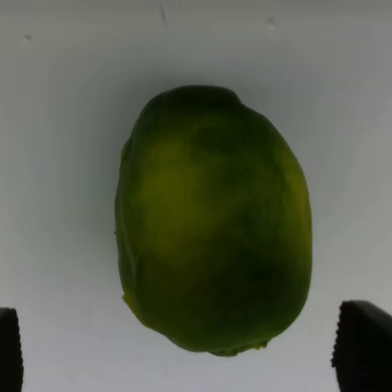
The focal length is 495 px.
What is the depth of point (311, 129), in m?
0.18
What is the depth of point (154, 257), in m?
0.12
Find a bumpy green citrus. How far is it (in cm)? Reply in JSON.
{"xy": [215, 221], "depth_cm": 11.8}
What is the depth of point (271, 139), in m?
0.13
